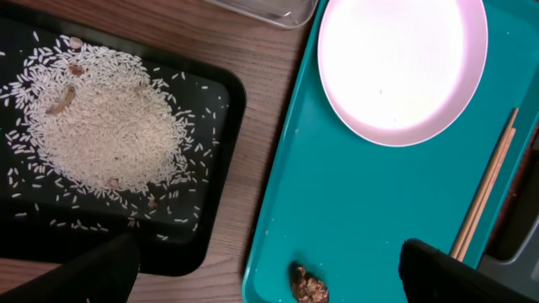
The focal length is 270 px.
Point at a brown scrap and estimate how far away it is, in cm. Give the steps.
Location: (309, 285)
Edge pixels: (290, 282), (323, 282)
Size in the image = 323 − 290 = 33 px
Actual size ≈ 3.8 cm
Distance = focal length × actual size ÷ size in the image = 270 × 3.8 ÷ 33 = 31.1 cm
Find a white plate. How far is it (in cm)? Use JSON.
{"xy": [402, 68], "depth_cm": 28.6}
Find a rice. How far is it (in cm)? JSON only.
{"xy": [101, 126], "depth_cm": 23.6}
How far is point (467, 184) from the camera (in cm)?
34.0
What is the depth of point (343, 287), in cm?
33.0
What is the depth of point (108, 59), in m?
0.228
